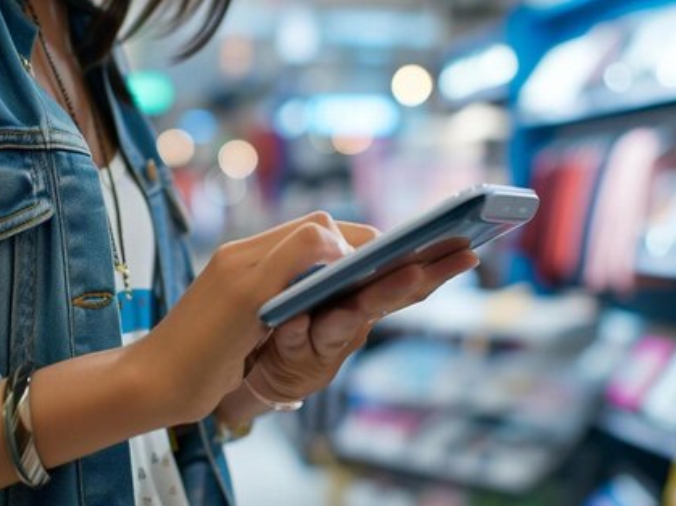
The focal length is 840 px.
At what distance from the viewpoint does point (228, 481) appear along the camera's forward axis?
1.01 meters

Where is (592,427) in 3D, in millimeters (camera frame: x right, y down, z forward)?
(963, 664, 3250)

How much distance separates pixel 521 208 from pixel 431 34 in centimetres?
739

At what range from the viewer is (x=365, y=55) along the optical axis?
8674mm

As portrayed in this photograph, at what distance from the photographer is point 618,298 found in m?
3.30

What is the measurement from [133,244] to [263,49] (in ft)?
31.0

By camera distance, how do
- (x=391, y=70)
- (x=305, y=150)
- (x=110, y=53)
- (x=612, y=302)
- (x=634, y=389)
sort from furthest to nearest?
(x=391, y=70)
(x=305, y=150)
(x=612, y=302)
(x=634, y=389)
(x=110, y=53)

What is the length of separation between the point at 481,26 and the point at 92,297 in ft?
20.0

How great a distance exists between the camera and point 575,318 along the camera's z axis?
3.20 metres

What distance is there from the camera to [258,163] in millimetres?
9630

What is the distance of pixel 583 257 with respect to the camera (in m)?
3.38

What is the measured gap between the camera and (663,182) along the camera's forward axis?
2.89m

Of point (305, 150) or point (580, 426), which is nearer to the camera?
point (580, 426)

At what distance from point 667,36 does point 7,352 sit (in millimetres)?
2803

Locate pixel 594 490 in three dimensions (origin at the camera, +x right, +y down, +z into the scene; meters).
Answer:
(0.95, 0.89, 3.19)

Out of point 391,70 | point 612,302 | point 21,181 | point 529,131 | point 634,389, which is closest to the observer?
point 21,181

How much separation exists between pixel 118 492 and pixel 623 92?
2.74 m

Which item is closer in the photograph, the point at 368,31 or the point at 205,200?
the point at 368,31

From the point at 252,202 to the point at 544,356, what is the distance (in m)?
7.56

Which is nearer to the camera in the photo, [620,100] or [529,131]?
[620,100]

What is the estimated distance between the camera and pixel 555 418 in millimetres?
2949

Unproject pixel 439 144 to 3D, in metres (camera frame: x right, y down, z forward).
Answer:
(0.57, -0.62, 4.80)

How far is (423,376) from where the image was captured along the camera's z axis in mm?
3469
